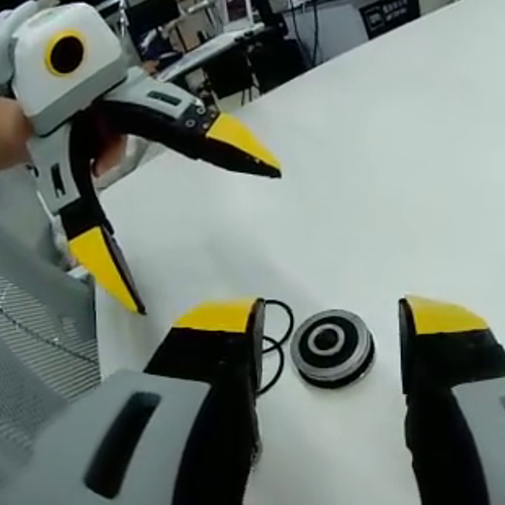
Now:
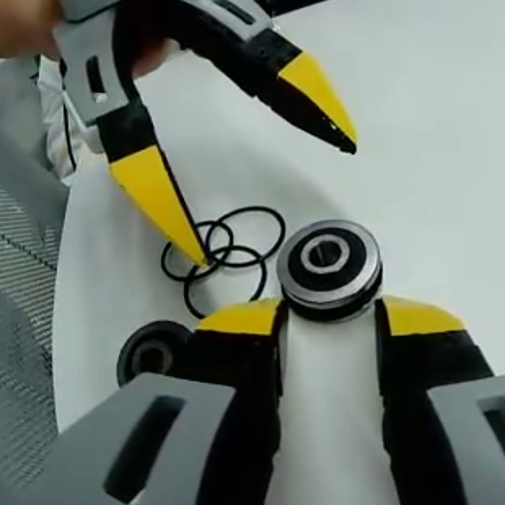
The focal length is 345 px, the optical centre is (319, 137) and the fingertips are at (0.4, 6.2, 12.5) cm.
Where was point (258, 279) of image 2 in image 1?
[278, 361]
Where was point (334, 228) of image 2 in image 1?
[332, 317]
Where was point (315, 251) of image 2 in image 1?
[318, 338]
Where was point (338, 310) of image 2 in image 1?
[342, 380]
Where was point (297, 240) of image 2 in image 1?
[303, 329]
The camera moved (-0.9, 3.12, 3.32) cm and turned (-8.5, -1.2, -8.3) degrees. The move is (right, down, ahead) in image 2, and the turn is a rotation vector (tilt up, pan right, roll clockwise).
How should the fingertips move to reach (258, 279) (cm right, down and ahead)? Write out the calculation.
In image 1: (278, 361)
Lens distortion: too large to triangulate
Estimated depth ~ 14.9 cm
Right of the camera ~ -2.8 cm
Down from the camera ~ 6.6 cm
Offset = (right, down, depth) - fingertips = (-2.8, 6.6, 14.9) - (0.4, 6.2, 12.5) = (-3.2, 0.4, 2.4) cm
Would the fingertips close on that exact spot? no
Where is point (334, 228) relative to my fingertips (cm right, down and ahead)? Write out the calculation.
In image 1: (332, 317)
Lens distortion: too large to triangulate
Estimated depth ~ 14.0 cm
Right of the camera = (x - centre x) * depth / focal length = (334 - 319) * 14.0 / 345 = 0.6 cm
Down from the camera = (y - centre y) * depth / focal length = (228 - 137) * 14.0 / 345 = 3.7 cm
Offset = (right, down, depth) - fingertips = (0.6, 3.7, 14.0) - (0.4, 6.2, 12.5) = (0.2, -2.5, 1.5) cm
Would the fingertips close on that exact spot? no
